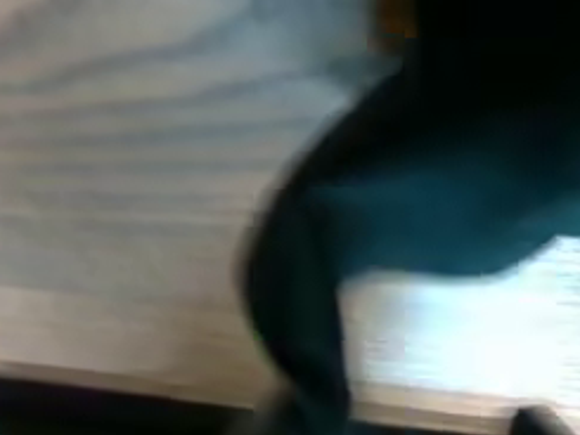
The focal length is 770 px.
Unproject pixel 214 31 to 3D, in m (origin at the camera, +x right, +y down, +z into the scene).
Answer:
(-0.012, -0.031, 0.128)

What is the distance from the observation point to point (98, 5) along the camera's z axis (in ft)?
0.421

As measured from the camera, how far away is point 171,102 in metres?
0.146

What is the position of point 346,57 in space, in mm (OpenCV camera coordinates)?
(10, -27, 127)

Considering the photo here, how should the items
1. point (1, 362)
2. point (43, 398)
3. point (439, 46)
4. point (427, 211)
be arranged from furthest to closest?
point (43, 398) > point (1, 362) > point (427, 211) > point (439, 46)

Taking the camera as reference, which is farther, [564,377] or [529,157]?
[564,377]

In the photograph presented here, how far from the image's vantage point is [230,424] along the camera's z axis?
301 millimetres

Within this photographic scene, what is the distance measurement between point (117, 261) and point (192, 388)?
0.298 feet

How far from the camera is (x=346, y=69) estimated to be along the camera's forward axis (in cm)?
13.0

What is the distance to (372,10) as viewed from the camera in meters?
0.117

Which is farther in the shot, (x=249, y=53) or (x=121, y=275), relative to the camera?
(x=121, y=275)

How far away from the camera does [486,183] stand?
0.125 metres

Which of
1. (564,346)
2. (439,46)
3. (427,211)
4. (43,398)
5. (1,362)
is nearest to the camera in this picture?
(439,46)

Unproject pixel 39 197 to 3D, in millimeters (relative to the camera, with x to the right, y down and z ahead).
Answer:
(-56, -5, 185)

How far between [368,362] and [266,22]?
14.0 cm

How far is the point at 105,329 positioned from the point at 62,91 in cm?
11.7

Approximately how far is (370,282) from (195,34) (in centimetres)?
8.6

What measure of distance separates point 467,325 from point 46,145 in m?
0.114

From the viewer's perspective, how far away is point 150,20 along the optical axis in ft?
0.423

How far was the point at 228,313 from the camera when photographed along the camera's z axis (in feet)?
0.735

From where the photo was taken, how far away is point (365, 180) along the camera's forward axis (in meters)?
0.131

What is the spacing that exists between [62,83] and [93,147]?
0.019 m

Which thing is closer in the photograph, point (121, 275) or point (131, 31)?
point (131, 31)
